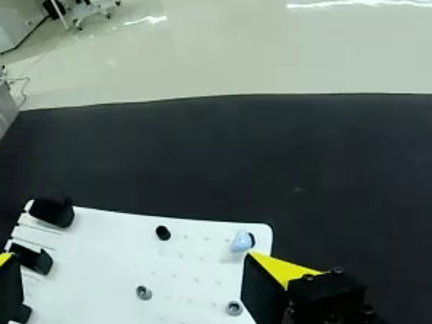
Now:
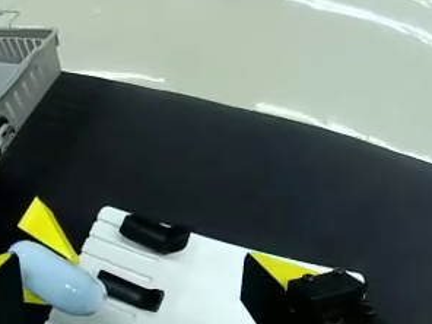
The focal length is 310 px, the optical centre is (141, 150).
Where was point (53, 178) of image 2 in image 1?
[2, 189]
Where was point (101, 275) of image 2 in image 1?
[12, 247]
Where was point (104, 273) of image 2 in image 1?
[14, 245]
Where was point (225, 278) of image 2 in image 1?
[113, 243]
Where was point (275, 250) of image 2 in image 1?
[163, 213]
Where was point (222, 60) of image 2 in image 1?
[219, 80]
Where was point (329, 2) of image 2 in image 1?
out of view
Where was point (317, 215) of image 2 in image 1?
[212, 174]
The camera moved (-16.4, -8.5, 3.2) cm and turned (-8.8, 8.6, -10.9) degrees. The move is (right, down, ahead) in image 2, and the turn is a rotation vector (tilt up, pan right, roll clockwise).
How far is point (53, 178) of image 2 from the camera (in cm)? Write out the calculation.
In image 1: (2, 189)
Lens distortion: too large to triangulate
Depth: about 36.2 cm
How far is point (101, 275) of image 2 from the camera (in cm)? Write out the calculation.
In image 1: (12, 247)
Lens distortion: too large to triangulate
Depth: about 26.2 cm
